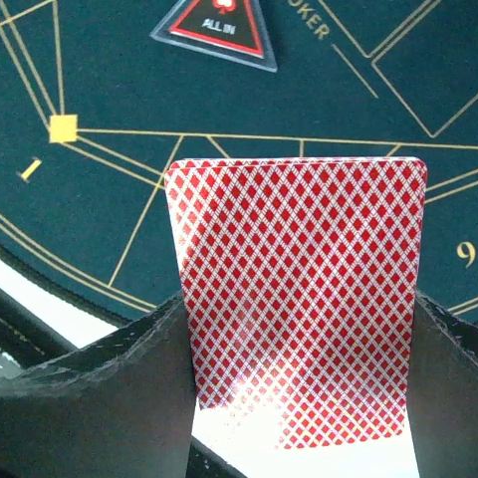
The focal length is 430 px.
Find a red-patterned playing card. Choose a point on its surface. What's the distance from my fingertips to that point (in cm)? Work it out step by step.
Where the fingertips would meet: pixel (300, 291), depth ≈ 14.9 cm
Red-patterned playing card: pixel (297, 229), depth ≈ 10.8 cm
Forward = object depth - fingertip depth = 10.8 - 14.9 = -4.1 cm
Right of the fingertips ≈ -0.1 cm
Down from the fingertips ≈ -2.0 cm
Total distance = sqrt(forward^2 + right^2 + down^2) = sqrt((-4.1)^2 + (-0.1)^2 + (-2.0)^2) = 4.6 cm
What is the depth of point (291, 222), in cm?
10.7
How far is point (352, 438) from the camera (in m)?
0.130
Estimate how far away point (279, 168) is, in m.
0.103
